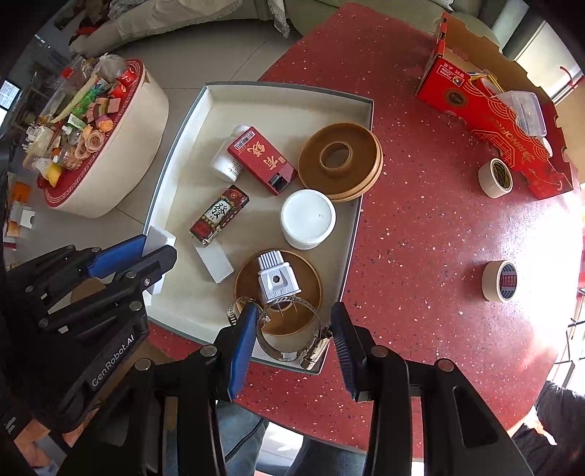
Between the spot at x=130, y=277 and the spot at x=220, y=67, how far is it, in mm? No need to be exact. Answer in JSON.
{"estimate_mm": 1326}
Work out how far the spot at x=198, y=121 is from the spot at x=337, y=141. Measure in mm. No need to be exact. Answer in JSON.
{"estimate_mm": 179}
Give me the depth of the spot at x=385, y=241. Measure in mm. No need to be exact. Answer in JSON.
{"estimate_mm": 223}
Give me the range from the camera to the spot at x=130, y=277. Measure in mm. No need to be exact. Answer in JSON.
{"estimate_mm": 102}
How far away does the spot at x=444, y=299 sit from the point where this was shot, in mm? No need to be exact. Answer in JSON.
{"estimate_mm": 214}
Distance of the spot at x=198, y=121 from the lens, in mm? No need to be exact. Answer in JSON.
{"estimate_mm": 234}
